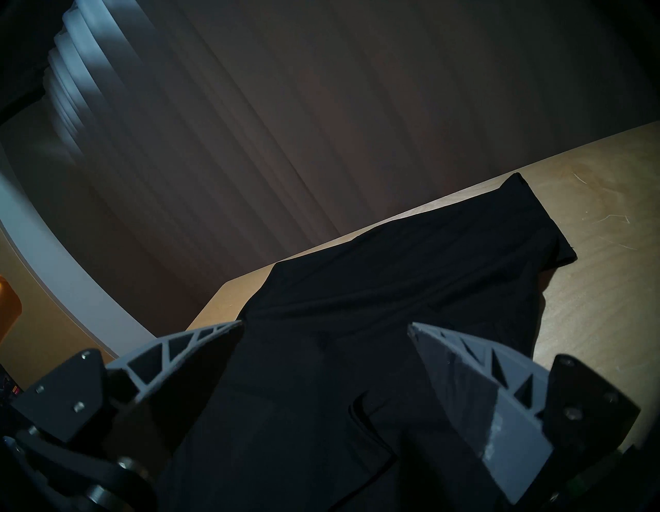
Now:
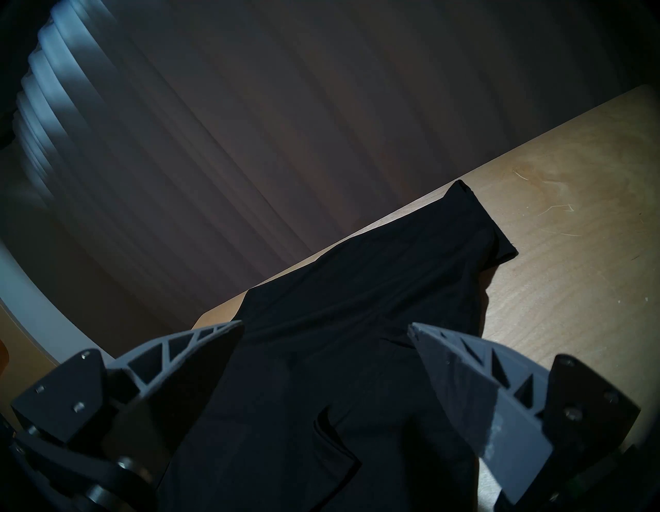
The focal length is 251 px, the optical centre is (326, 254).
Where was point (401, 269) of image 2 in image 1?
[450, 260]
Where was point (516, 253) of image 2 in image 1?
[575, 258]
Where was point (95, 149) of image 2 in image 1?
[129, 109]
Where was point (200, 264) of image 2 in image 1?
[225, 232]
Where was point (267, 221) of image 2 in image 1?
[296, 196]
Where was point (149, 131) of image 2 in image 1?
[185, 94]
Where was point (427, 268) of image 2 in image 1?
[480, 262]
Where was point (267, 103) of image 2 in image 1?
[309, 73]
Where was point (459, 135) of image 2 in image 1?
[507, 127]
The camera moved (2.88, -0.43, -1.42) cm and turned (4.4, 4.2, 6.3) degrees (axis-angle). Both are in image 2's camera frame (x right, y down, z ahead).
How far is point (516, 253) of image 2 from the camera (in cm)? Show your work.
Same point in image 1: (575, 258)
Lens distortion: too large to triangulate
Depth by eye: about 21.3 cm
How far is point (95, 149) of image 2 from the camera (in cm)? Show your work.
Same point in image 1: (129, 109)
Lens distortion: too large to triangulate
Depth by eye: about 112.3 cm
